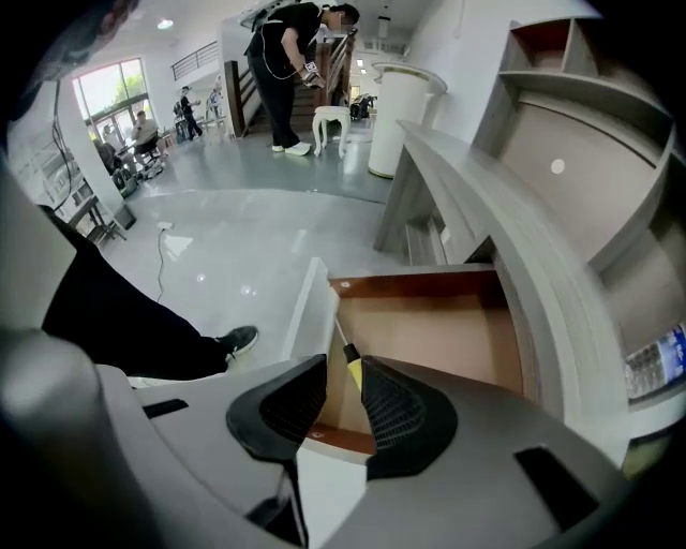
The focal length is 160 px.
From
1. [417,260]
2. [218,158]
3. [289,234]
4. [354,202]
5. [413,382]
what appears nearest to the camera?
[413,382]

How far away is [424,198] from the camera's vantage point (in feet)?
2.248

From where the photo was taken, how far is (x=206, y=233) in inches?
40.19

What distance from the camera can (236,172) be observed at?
43.36 inches

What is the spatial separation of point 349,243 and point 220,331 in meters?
0.914

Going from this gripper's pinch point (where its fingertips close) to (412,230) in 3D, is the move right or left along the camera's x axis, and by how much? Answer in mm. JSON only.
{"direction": "right", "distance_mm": 356}

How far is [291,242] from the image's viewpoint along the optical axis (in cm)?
101.3

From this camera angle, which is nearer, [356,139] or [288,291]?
[288,291]

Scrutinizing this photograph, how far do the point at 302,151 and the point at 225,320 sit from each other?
4.839 feet

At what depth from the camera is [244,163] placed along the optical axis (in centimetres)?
119.6

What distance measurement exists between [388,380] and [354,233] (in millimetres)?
1083

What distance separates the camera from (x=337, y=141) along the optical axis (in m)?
1.598

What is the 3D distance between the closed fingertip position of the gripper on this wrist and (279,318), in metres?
0.736

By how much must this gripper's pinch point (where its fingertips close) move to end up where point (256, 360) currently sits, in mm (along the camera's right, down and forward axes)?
(-392, 341, 529)

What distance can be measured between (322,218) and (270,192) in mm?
374

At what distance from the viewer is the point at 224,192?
3.023ft

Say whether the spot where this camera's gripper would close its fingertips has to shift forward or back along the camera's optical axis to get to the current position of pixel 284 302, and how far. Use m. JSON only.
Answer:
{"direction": "forward", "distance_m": 0.692}

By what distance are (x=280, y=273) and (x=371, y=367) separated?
886 mm

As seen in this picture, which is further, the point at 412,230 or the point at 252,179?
the point at 252,179

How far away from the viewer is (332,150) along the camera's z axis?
137.4 centimetres

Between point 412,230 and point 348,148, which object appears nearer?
point 412,230

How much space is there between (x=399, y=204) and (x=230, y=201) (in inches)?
45.54

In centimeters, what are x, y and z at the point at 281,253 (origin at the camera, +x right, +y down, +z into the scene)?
(-39.0, -13.2, 96.4)

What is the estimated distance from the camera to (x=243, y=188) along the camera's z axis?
3.086ft

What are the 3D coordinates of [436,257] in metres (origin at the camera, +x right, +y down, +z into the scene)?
(0.422, -0.077, 0.673)

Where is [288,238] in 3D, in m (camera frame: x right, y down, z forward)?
(-0.367, -0.242, 1.030)

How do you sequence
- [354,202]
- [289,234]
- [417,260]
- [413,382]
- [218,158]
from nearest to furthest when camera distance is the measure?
1. [413,382]
2. [417,260]
3. [354,202]
4. [289,234]
5. [218,158]
